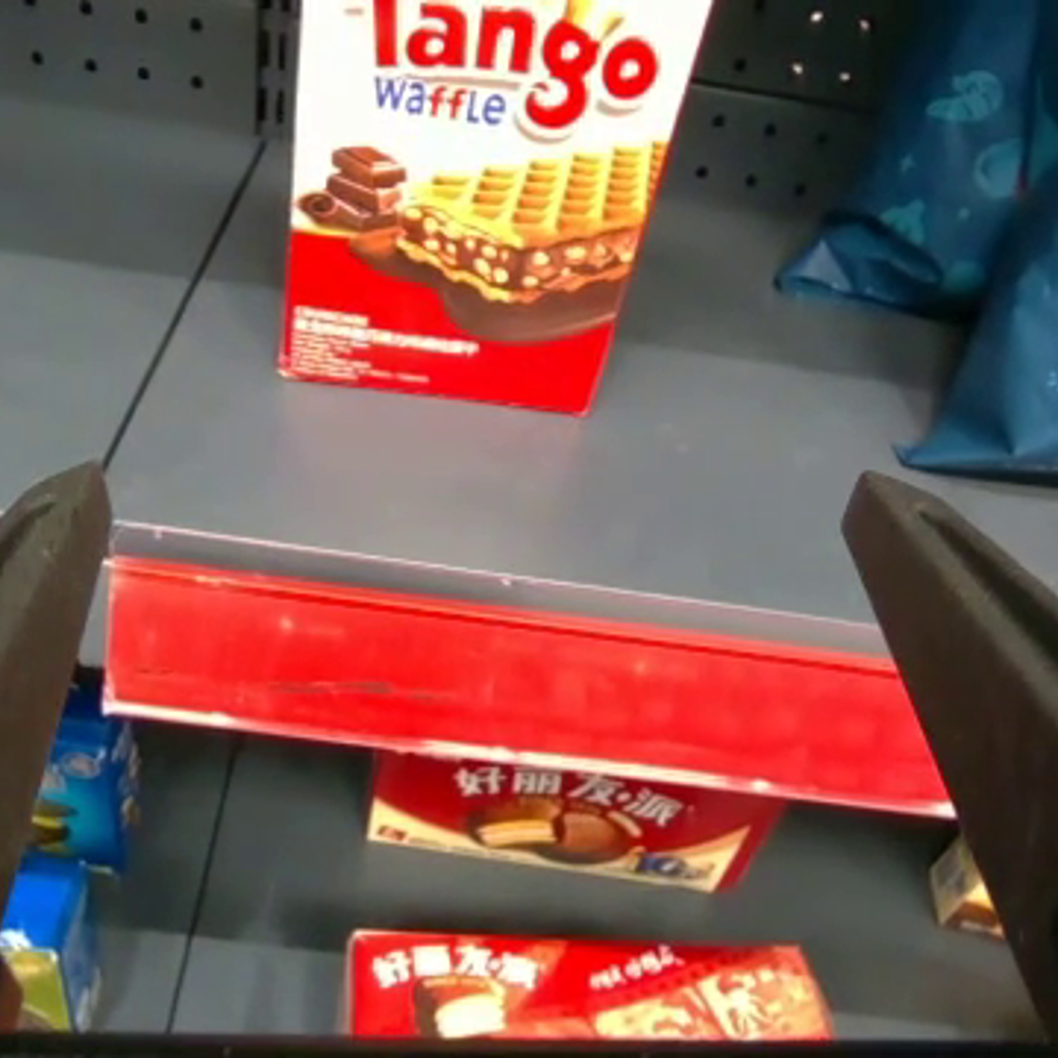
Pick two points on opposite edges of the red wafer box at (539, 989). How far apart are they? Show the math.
Physical size ≈ 25.7 cm
Opposite edges: (348, 983), (821, 999)
Size in the image = sqrt((821 - 348)^2 + (999 - 983)^2) = 473 px
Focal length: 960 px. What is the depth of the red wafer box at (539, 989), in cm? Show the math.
Distance = focal length * physical size / size in the image = 960 * 25.7 / 473 = 52.2 cm
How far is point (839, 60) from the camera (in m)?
0.46
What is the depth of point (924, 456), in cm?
33.0
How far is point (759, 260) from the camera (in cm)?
45.9
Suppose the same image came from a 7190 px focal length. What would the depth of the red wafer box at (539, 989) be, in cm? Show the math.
Distance = focal length * physical size / size in the image = 7190 * 25.7 / 473 = 390.7 cm
